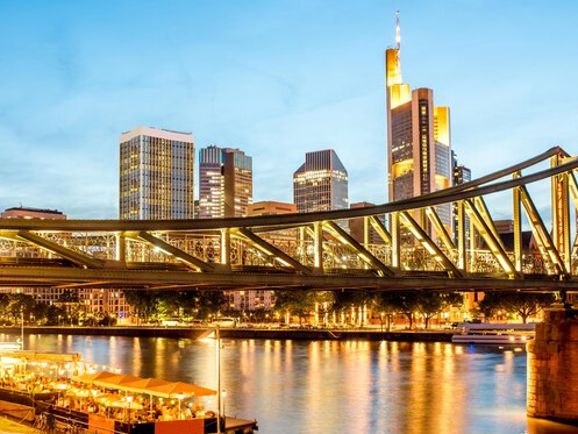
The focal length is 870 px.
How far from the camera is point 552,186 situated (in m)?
74.3

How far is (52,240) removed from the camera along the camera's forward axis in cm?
4612

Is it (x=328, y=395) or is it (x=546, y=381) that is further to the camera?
(x=328, y=395)

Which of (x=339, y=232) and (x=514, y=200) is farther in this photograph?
(x=514, y=200)

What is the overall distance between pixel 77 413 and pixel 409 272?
83.4ft

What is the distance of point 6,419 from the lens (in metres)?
42.1

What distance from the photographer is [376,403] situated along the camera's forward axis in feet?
205

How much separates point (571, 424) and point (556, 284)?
56.3 ft

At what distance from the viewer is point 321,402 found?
63116 mm

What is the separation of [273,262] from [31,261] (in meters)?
17.9

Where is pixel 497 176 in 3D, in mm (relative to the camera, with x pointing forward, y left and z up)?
(73178, -17373, 3395)

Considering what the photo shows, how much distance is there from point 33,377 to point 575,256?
153 feet

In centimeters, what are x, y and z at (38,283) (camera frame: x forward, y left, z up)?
(4601, 1336, -354)

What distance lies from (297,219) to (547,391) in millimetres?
17711

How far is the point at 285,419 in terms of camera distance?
5397cm

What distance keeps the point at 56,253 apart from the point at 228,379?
127 feet

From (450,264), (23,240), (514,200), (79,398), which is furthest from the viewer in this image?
(514,200)

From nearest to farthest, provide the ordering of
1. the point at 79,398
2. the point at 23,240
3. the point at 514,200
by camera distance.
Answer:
the point at 23,240 → the point at 79,398 → the point at 514,200

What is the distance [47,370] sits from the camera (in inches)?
2507

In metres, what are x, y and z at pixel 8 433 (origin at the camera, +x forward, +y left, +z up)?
(34.56, 11.28, -8.71)

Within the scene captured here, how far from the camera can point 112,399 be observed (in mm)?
47444

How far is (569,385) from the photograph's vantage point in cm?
5001

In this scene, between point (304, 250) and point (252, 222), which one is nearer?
point (252, 222)
